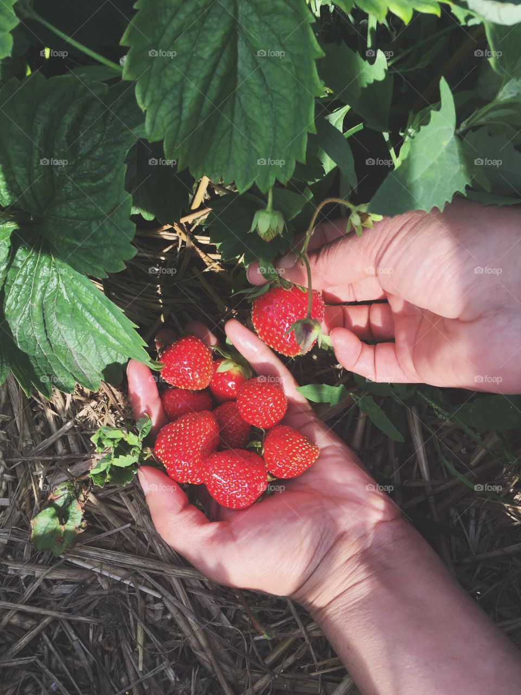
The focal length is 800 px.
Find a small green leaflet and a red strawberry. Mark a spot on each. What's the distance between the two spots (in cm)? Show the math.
Small green leaflet: at (426, 166), depth ≈ 32.0 cm
Red strawberry: at (284, 317), depth ≈ 41.1 cm
Offset across the image ≈ 7.8 cm
Depth offset = 41.1 - 32.0 = 9.1 cm
Distance = sqrt(offset across the image^2 + depth offset^2) = sqrt(7.8^2 + 9.1^2) = 12.0 cm
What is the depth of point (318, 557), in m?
0.434
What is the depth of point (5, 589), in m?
0.474
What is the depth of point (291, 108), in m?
0.321
